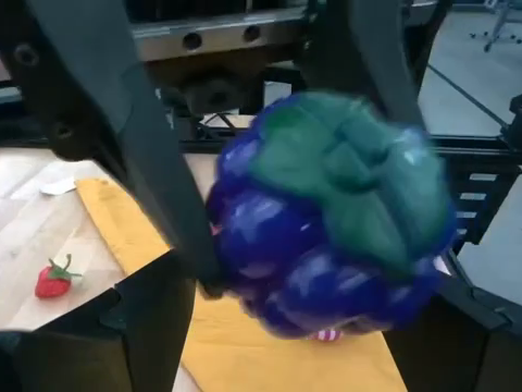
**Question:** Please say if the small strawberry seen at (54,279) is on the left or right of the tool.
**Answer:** left

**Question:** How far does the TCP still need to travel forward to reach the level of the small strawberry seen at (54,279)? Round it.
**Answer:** 22 centimeters

